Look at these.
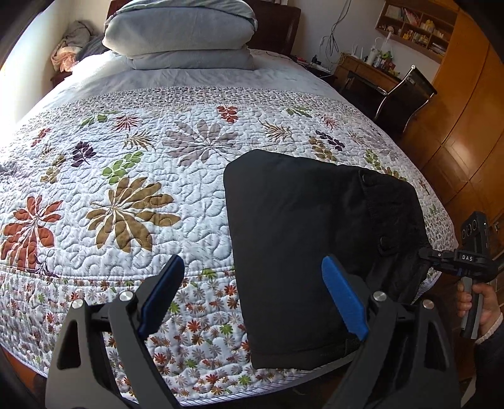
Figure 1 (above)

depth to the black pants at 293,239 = 193 mm
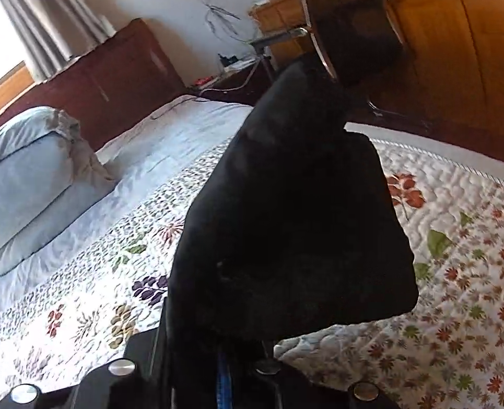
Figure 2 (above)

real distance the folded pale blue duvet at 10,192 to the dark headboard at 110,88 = 1171 mm
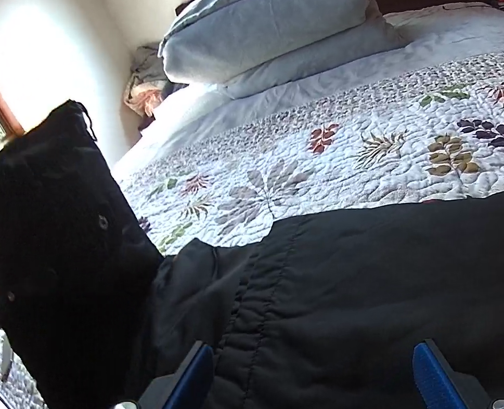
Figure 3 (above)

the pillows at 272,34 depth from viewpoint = 925 mm
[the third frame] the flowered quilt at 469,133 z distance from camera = 331 mm
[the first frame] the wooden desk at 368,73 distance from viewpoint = 1496 mm
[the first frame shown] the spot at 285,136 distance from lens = 457 mm
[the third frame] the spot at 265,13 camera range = 902 mm
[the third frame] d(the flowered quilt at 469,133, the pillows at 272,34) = 778 mm
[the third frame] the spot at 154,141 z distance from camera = 1282 mm
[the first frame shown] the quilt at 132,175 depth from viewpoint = 291 mm
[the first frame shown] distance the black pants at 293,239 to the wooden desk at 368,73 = 2374 mm
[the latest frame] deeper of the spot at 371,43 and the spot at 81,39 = the spot at 81,39
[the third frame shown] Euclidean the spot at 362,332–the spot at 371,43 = 979 mm
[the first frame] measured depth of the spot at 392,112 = 1079 mm
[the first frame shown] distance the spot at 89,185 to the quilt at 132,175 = 90 mm
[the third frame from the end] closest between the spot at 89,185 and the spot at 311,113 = the spot at 89,185
